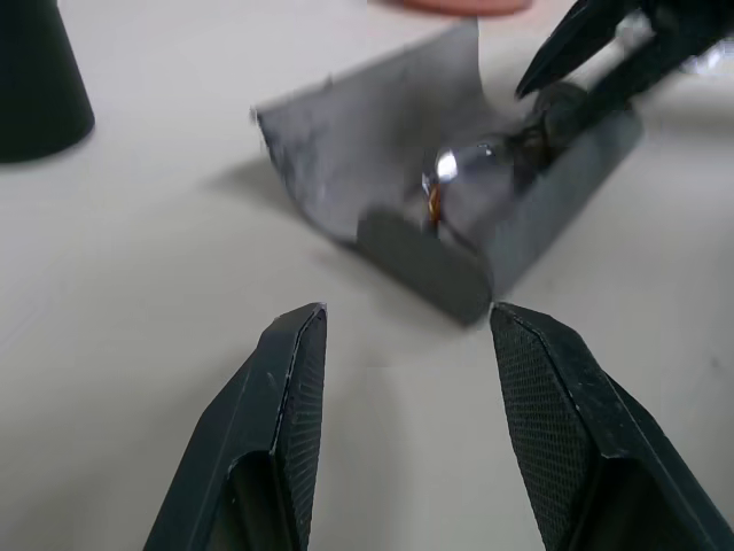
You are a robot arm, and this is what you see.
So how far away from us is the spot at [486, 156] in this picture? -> 20.7 cm
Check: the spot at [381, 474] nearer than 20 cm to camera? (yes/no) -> Yes
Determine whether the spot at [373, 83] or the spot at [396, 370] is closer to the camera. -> The spot at [396, 370]
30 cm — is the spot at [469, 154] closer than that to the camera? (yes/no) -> Yes
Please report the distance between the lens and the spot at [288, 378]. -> 7.0 cm
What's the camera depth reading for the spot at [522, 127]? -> 22.1 cm
